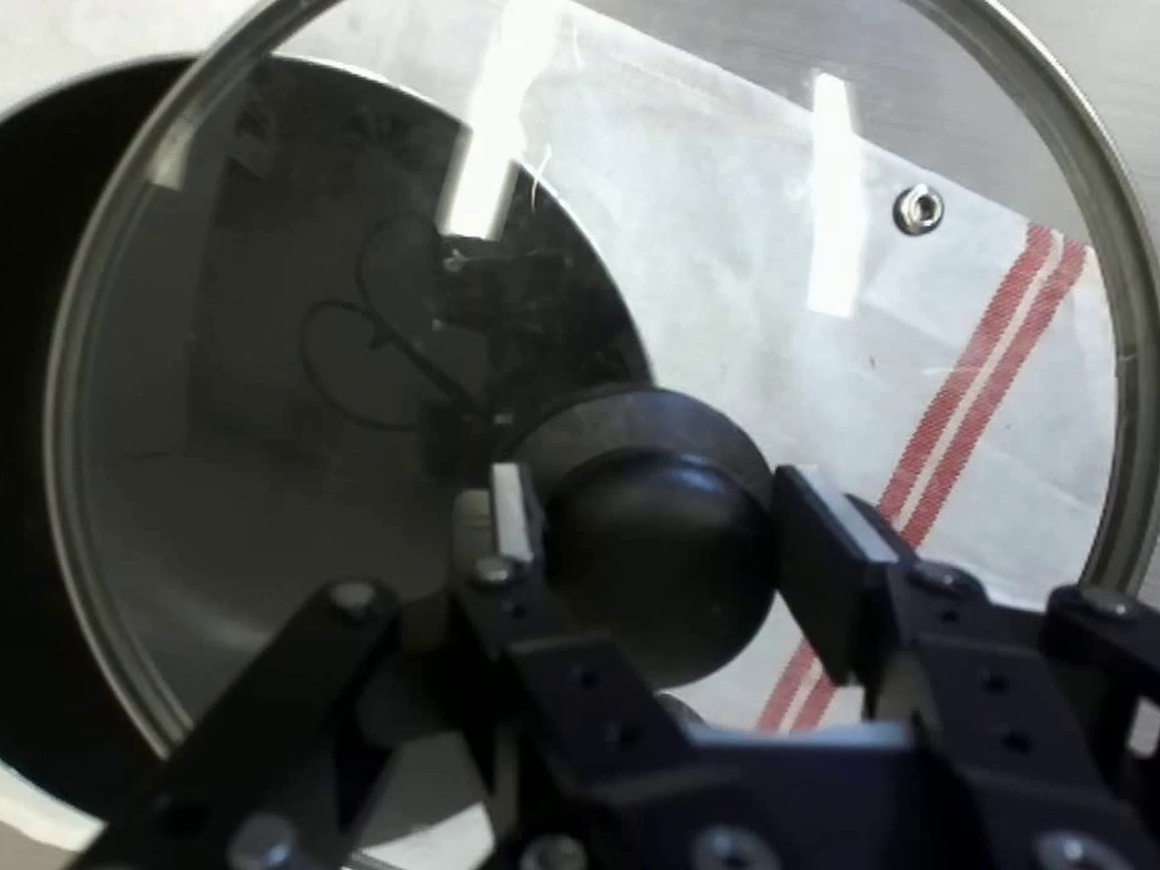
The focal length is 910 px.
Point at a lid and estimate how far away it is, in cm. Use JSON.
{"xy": [622, 249], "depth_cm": 34.8}
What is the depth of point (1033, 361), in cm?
35.1
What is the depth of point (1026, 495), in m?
0.363
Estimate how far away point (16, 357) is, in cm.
27.8
